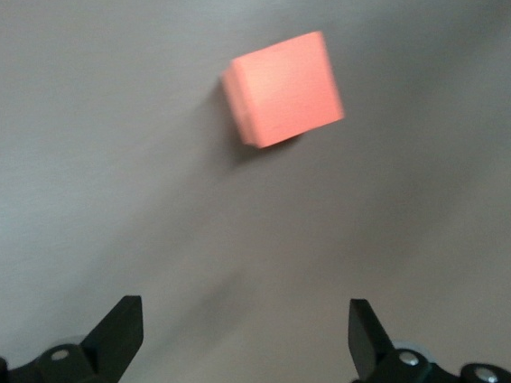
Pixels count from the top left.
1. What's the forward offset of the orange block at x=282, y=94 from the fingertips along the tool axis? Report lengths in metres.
about 0.071 m
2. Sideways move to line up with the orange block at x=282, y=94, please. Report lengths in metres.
right: 0.019 m
